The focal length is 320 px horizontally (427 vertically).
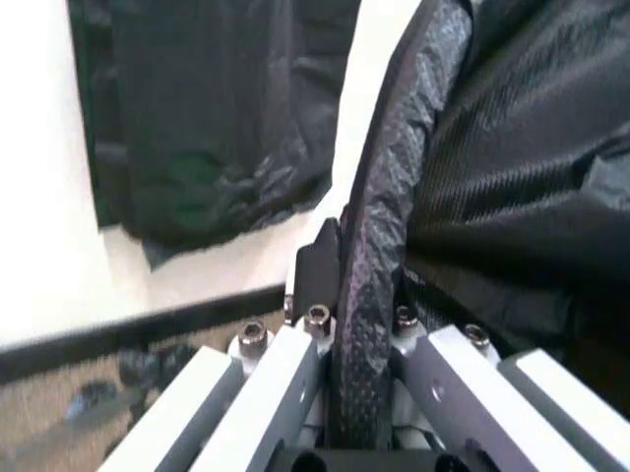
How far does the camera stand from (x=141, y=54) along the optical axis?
11.73 inches

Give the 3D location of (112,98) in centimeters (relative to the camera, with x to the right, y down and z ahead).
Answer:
(-19.9, -10.3, 30.9)

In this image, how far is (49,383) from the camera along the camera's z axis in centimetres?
45.2

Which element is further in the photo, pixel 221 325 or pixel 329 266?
pixel 221 325

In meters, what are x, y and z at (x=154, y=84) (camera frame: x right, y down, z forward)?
(-0.157, -0.114, 0.309)

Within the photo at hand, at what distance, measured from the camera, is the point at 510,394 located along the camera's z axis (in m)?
0.065

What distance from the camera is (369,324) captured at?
0.274 ft

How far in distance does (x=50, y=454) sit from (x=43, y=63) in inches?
14.07

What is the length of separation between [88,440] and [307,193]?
39.5 cm

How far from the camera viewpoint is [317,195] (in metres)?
0.494

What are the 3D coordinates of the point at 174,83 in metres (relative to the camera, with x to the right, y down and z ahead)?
(-0.140, -0.117, 0.316)

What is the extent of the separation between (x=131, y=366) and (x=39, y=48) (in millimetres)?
350

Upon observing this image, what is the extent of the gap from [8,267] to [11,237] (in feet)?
0.111

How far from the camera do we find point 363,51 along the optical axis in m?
0.480

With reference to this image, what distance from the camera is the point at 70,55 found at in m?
0.314

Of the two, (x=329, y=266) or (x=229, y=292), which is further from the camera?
(x=229, y=292)

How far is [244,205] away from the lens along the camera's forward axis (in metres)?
0.393

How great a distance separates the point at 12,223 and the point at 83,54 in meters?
0.179

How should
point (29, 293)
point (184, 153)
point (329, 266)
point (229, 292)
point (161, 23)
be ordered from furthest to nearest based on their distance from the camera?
1. point (229, 292)
2. point (29, 293)
3. point (184, 153)
4. point (161, 23)
5. point (329, 266)

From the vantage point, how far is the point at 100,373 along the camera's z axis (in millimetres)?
481

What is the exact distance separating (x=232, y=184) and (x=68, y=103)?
0.587ft

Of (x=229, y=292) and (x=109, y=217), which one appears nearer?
(x=109, y=217)

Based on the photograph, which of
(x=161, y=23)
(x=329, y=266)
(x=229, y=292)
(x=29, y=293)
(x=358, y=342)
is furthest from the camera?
(x=229, y=292)
